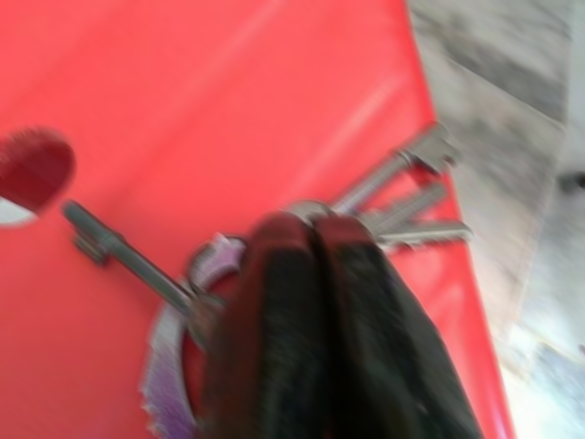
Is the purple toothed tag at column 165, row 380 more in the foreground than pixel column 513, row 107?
yes

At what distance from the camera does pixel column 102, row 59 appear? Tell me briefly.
That's 143 millimetres.

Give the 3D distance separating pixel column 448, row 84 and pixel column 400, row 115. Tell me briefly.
They're about 580 millimetres apart.

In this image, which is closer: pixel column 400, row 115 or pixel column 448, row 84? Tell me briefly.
Pixel column 400, row 115, by the look of it.

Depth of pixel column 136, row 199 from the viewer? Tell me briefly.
116 millimetres.

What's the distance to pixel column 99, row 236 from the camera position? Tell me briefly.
The depth is 100 millimetres.

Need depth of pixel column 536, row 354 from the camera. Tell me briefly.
It's roughly 542 millimetres from the lens.

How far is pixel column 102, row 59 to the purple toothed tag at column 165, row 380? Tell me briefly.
I get 106 millimetres.

